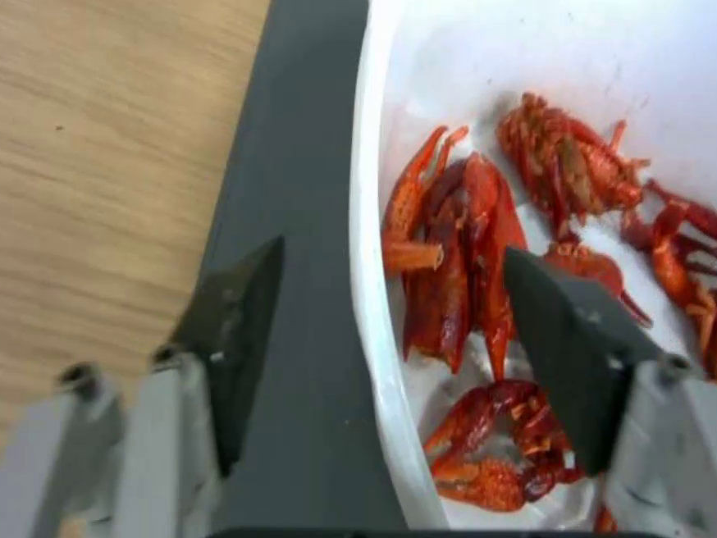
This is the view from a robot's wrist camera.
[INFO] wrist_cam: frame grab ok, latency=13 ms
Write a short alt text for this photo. A gripper reaches over the rim of a white container holding red crayfish pieces.
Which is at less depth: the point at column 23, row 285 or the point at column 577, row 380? the point at column 577, row 380
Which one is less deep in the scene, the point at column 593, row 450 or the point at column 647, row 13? the point at column 593, row 450
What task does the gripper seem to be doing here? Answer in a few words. Picking up crayfish pieces
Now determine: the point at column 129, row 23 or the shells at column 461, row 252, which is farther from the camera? the point at column 129, row 23
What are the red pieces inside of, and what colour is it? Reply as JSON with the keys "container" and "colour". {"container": "bowl or tub", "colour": "white"}
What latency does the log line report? The log line reports a latency of 13 ms.
